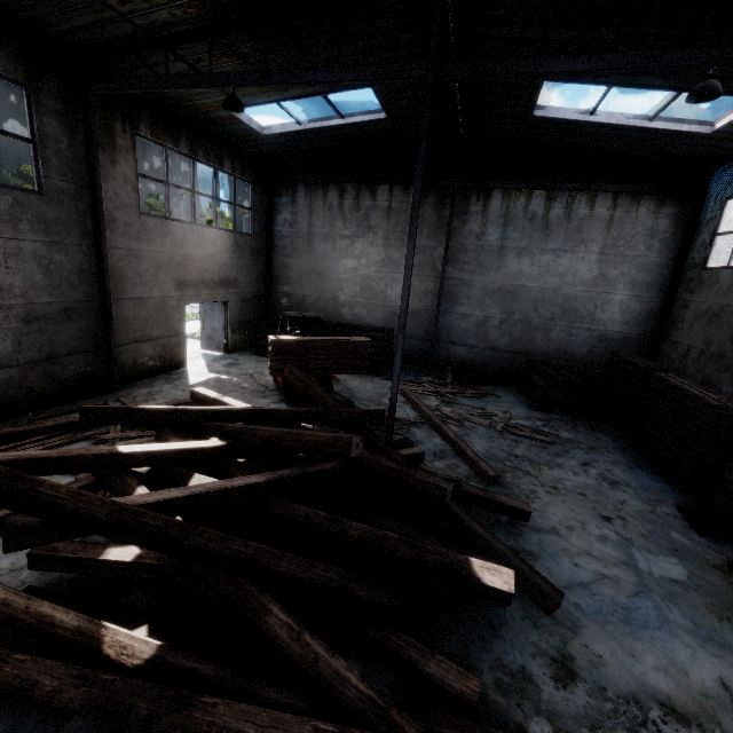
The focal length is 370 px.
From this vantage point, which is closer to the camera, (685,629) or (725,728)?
(725,728)

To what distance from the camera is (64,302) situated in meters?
8.77

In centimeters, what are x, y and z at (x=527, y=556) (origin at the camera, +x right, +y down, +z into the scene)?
(240, 282, 546)

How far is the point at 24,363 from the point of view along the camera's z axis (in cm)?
816

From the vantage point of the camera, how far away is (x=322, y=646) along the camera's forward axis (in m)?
3.13

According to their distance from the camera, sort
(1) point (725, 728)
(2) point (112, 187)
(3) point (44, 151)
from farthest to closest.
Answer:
1. (2) point (112, 187)
2. (3) point (44, 151)
3. (1) point (725, 728)

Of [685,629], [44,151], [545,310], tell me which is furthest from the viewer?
[545,310]

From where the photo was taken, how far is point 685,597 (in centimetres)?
497

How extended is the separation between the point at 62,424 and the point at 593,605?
9911 millimetres

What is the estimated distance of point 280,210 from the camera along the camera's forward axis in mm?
16172

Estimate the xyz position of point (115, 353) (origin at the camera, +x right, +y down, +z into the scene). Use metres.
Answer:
(-6.83, -0.36, 9.96)

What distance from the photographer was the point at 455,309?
15.0m

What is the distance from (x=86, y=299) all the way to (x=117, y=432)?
3.88 metres

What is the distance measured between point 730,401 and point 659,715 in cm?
632

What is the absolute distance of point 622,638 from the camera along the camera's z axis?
4.29m

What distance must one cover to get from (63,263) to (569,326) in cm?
1584

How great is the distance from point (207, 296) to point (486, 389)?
10.8 metres

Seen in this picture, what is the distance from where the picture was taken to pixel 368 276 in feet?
51.6

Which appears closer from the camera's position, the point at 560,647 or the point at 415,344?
the point at 560,647

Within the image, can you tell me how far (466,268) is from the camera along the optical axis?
14.6 meters

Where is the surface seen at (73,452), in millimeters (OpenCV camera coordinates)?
(-3711, 1097, 4648)

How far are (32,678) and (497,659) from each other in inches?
168
